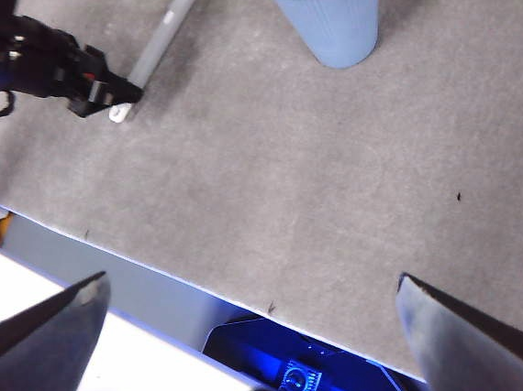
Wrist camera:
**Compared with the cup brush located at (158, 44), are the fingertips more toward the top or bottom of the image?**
Bottom.

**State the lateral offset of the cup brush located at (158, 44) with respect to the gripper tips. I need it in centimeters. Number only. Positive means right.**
-10.6

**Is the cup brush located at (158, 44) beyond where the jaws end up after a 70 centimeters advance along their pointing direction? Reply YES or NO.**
NO.

